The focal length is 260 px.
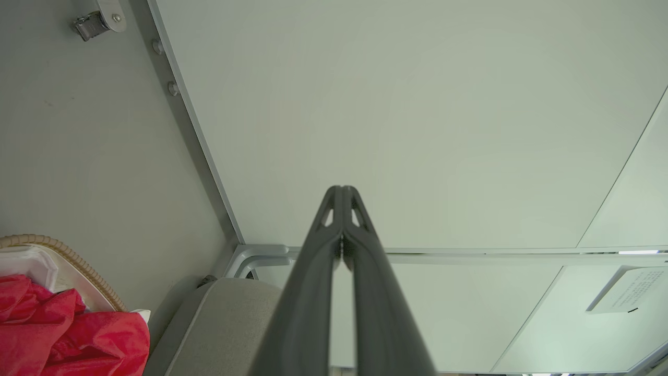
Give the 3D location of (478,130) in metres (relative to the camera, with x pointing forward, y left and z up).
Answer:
(0.599, -0.342, 0.120)

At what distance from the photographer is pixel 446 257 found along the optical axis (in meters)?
0.852

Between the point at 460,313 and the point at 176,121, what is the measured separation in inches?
46.86

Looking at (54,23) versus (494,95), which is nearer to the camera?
(54,23)

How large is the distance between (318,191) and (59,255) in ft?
1.800

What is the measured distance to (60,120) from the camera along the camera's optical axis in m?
0.376

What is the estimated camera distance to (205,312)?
0.579 meters

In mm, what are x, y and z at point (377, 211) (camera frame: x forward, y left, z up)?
(774, -133, -89)

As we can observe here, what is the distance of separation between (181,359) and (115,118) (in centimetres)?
48.4

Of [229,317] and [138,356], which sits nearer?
[138,356]

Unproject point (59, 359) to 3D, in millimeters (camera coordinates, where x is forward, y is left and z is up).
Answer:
(280, 323, -210)

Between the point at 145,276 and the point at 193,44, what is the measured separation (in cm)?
50.9

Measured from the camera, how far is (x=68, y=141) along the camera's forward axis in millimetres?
388

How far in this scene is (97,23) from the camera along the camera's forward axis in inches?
15.83

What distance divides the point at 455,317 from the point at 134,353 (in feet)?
3.567

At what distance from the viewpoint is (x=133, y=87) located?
509mm

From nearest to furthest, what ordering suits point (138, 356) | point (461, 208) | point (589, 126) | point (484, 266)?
point (138, 356), point (589, 126), point (461, 208), point (484, 266)

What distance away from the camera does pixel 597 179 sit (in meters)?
0.634

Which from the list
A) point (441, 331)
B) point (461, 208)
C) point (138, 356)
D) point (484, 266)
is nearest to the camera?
point (138, 356)

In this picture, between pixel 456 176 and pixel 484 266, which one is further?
pixel 484 266

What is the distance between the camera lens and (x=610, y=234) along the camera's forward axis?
2.391ft

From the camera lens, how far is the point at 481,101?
55.9 centimetres

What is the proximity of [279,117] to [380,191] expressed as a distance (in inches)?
13.43
